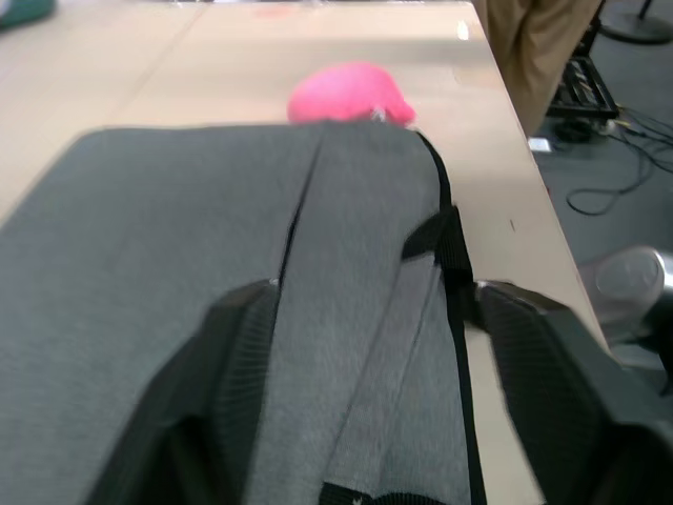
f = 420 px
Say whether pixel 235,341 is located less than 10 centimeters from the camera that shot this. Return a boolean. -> True
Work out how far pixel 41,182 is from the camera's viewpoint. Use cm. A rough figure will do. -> 29 centimeters
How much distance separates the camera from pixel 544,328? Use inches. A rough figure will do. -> 3 inches
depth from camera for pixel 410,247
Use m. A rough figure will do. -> 0.23 meters
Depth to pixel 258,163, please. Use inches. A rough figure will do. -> 11 inches
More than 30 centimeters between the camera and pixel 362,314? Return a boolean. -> False
